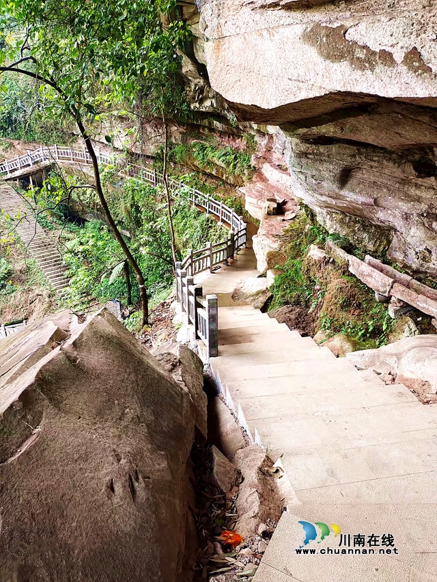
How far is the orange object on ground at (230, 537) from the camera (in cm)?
272.9
